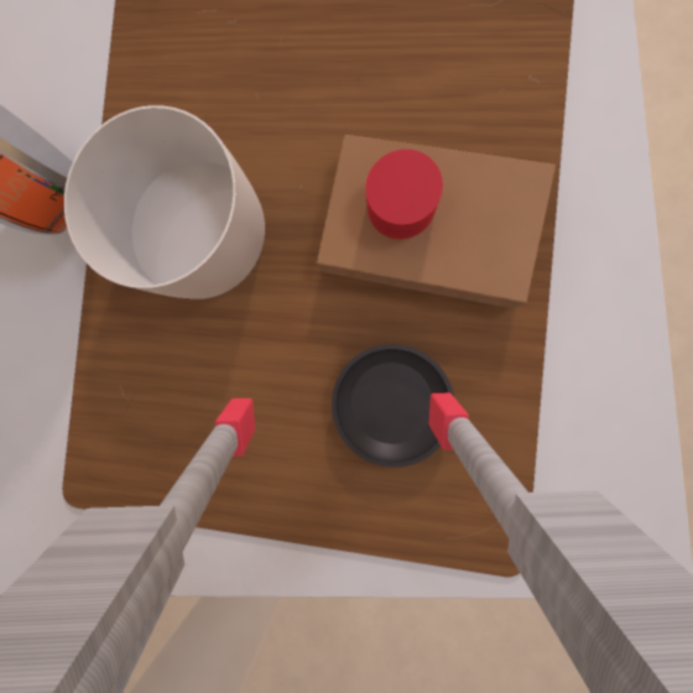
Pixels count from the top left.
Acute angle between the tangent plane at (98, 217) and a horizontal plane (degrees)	88
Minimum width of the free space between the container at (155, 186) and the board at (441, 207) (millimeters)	36
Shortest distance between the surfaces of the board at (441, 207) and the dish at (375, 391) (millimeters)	31
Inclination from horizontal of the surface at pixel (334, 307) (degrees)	0
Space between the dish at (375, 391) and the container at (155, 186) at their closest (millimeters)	76
